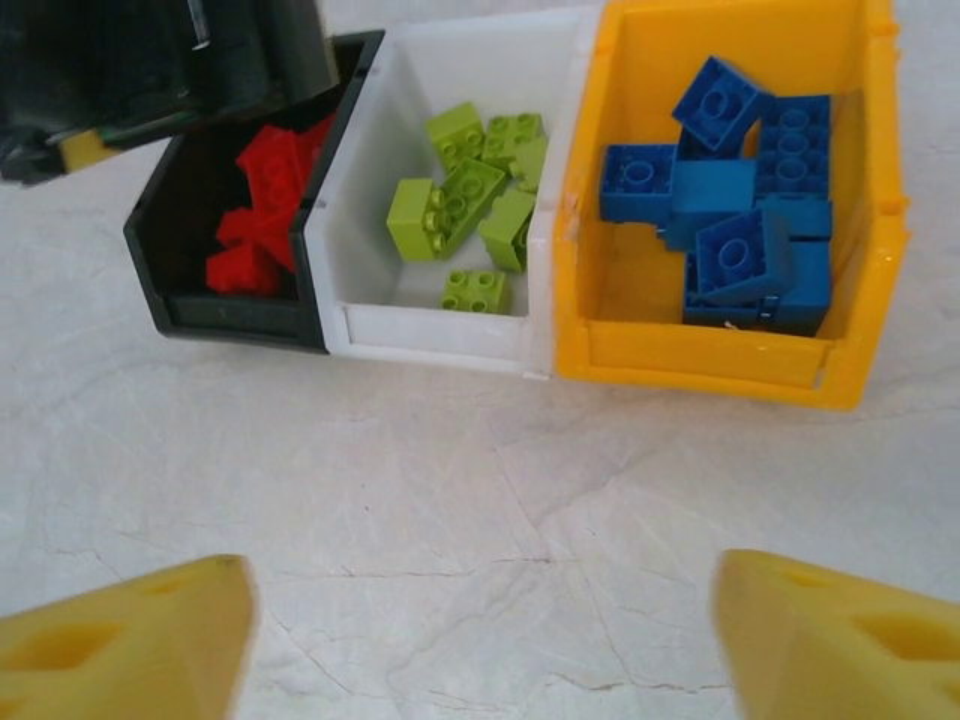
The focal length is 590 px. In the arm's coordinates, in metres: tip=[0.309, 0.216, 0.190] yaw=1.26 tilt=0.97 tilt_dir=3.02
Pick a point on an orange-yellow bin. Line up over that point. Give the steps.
Orange-yellow bin: at (621, 330)
Going straight down, the gripper lands at: (596, 638)
Gap right in the picture ~ 0.027 m
Gap up in the picture ~ 0.115 m
Picture right, in the arm's axes = (cos(yaw), sin(yaw)) = (cos(1.26), sin(1.26)) = (0.306, 0.952)
Picture up, in the arm's axes = (-sin(yaw), cos(yaw)) = (-0.952, 0.306)
Move = gap right * picture right + gap up * picture up = 0.027 * (0.306, 0.952) + 0.115 * (-0.952, 0.306) = (-0.101, 0.061) m
Goal = tip + move = (0.309, 0.216) + (-0.101, 0.061) = (0.208, 0.277) m
Distance to move = sqrt((-0.101)**2 + 0.061**2) = 0.118 m
Already lined up (within 0.02 m)? 0.118 >= 0.02, so no
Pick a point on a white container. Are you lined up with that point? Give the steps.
White container: at (512, 63)
Going straight down, the gripper lands at: (596, 638)
Gap right in the picture ~ -0.010 m
Gap up in the picture ~ 0.283 m
Picture right, in the arm's axes = (cos(yaw), sin(yaw)) = (cos(1.26), sin(1.26)) = (0.306, 0.952)
Picture up, in the arm's axes = (-sin(yaw), cos(yaw)) = (-0.952, 0.306)
Move = gap right * picture right + gap up * picture up = -0.010 * (0.306, 0.952) + 0.283 * (-0.952, 0.306) = (-0.272, 0.077) m
Goal = tip + move = (0.309, 0.216) + (-0.272, 0.077) = (0.037, 0.293) m
Distance to move = sqrt((-0.272)**2 + 0.077**2) = 0.283 m
Lined up (within 0.02 m)? 0.283 >= 0.02, so no
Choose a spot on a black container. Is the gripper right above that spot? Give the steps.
Black container: at (198, 183)
Going straight down, the gripper lands at: (596, 638)
Gap right in the picture ~ -0.207 m
Gap up in the picture ~ 0.251 m
Picture right, in the arm's axes = (cos(yaw), sin(yaw)) = (cos(1.26), sin(1.26)) = (0.306, 0.952)
Picture up, in the arm's axes = (-sin(yaw), cos(yaw)) = (-0.952, 0.306)
Move = gap right * picture right + gap up * picture up = -0.207 * (0.306, 0.952) + 0.251 * (-0.952, 0.306) = (-0.302, -0.120) m
Goal = tip + move = (0.309, 0.216) + (-0.302, -0.120) = (0.007, 0.096) m
Distance to move = sqrt((-0.302)**2 + (-0.120)**2) = 0.325 m
Lined up (within 0.02 m)? 0.325 >= 0.02, so no
